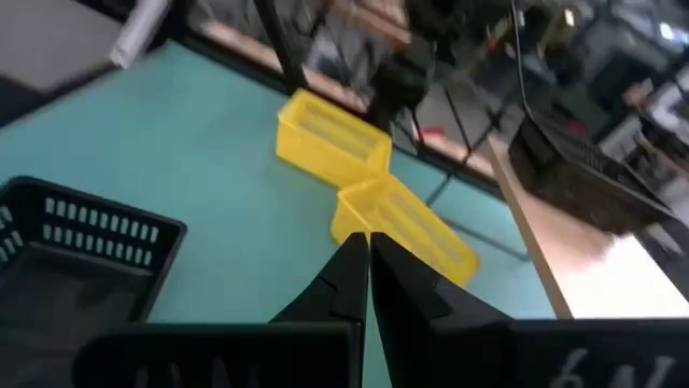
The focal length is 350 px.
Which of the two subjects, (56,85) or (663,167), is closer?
(56,85)

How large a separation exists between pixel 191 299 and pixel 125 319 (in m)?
0.046

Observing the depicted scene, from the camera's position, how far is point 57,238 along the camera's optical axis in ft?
0.836

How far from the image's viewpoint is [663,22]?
328.2 centimetres

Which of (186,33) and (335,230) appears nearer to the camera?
(335,230)

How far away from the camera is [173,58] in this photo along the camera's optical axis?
0.532 m

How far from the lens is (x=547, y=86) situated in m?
3.791

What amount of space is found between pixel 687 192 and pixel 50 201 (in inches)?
160.50

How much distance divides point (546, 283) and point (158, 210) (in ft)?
1.097

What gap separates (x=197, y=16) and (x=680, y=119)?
3.914m

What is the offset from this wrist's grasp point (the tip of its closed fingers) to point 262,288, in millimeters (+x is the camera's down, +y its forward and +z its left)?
(66, 204, 83)

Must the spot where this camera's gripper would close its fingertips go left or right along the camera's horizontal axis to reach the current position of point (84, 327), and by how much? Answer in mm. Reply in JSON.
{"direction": "left", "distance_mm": 183}

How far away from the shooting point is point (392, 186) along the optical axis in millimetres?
449

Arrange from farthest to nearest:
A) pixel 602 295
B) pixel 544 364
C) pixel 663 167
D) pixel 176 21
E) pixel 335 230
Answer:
pixel 663 167, pixel 176 21, pixel 335 230, pixel 602 295, pixel 544 364

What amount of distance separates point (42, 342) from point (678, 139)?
4088 mm

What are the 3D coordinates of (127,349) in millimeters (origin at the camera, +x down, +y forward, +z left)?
(15, 34, 21)

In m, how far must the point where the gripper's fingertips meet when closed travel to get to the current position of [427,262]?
0.328

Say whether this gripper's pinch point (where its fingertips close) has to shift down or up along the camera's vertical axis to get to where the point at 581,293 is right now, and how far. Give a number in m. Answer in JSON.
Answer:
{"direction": "down", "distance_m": 0.056}

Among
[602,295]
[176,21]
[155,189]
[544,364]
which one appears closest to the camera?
[544,364]

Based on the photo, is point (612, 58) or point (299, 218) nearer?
point (299, 218)

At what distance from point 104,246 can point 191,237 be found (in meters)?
0.070

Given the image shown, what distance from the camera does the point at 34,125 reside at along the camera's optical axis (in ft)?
1.081

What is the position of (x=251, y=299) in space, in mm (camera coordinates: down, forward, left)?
(90, 300, 79)

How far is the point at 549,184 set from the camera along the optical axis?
0.337 meters

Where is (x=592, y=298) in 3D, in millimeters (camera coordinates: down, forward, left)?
(78, 260, -188)

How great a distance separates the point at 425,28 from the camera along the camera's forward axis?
1.519 ft

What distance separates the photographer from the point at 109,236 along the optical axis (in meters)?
0.259
